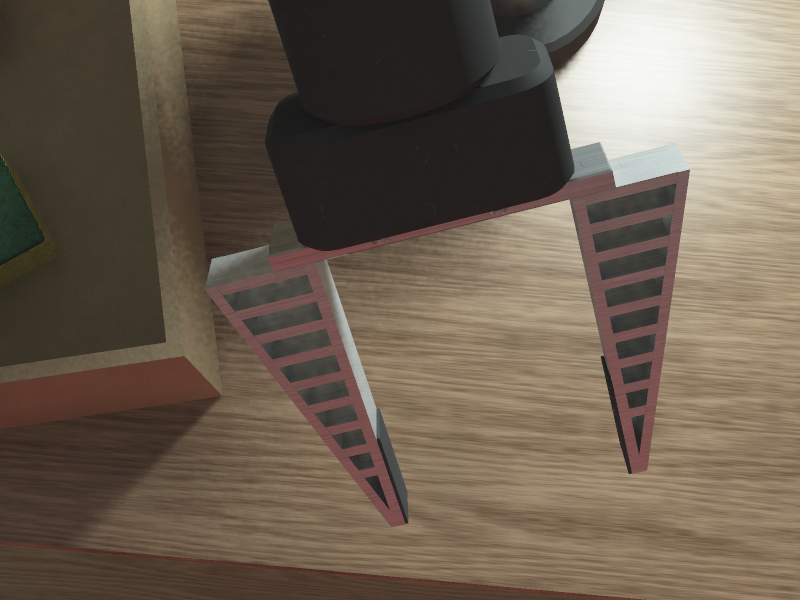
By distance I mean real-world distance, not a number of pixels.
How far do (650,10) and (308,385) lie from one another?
0.46 m

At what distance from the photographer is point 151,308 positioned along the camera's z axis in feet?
2.31

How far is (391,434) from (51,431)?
0.19 metres

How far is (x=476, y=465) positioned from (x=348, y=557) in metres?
0.09

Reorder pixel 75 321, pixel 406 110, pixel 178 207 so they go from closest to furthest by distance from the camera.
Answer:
pixel 406 110 → pixel 178 207 → pixel 75 321

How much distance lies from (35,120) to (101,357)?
0.706ft

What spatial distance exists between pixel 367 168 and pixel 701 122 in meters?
0.45

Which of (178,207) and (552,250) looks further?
(552,250)

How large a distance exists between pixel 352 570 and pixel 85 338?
0.20m

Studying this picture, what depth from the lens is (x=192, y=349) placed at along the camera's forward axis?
609 mm

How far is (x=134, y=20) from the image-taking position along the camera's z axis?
2.031 ft

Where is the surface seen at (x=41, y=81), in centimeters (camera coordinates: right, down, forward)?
(-21.2, -12.9, 73.8)

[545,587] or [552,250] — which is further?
[552,250]

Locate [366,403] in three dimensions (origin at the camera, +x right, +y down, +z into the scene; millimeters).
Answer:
(-10, 32, 388)

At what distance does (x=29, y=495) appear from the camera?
0.69 m

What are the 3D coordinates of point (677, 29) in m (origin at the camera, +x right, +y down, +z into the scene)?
(0.166, -0.162, 0.745)

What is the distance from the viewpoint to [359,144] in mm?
328

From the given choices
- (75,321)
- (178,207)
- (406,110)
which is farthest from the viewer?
(75,321)

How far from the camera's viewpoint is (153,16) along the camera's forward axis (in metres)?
0.65

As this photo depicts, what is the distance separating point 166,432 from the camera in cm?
69.2

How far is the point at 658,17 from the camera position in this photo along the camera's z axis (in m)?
0.75

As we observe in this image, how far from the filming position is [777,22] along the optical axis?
746 millimetres

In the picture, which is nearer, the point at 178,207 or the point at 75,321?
the point at 178,207
